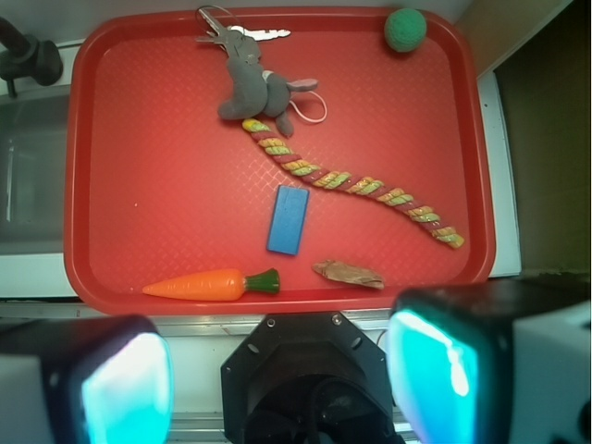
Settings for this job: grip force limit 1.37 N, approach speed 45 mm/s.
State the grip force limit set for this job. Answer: 1.37 N
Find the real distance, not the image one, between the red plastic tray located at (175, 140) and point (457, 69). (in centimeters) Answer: 32.3 cm
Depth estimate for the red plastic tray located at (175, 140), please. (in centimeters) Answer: 32.3 cm
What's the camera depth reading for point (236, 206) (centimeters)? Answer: 31.8 cm
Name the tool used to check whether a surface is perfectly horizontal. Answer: A spirit level
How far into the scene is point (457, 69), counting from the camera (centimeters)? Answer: 32.7 cm
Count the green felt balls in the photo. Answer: One
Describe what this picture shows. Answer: A gripper is positioned over a red tray holding a twisted rope, a blue block, a carrot-shaped object, a green ball, a grey plush toy with keys and a small brown object.
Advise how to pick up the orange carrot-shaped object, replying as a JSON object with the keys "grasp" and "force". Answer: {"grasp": "close the fingers across the middle of the orange body", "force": "gentle"}
